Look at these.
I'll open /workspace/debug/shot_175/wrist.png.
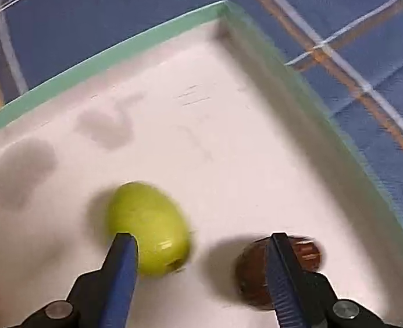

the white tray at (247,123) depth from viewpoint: 20.9 centimeters
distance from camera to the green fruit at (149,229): 15.4 centimeters
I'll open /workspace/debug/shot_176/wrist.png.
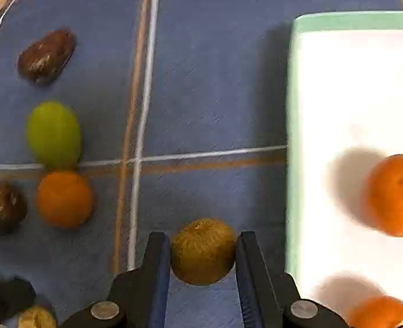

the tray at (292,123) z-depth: 16.6 centimeters
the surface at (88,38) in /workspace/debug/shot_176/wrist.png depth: 27.5 centimeters
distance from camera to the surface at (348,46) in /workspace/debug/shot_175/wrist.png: 22.5 centimeters
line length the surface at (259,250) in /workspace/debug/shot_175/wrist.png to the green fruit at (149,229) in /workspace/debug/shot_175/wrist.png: 4.9 centimeters
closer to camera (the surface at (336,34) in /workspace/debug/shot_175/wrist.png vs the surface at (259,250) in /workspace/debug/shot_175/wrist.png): The surface at (259,250) in /workspace/debug/shot_175/wrist.png
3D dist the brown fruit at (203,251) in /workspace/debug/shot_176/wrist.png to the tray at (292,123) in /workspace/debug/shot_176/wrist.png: 7.9 centimeters
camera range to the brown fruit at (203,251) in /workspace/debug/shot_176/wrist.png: 12.1 centimeters
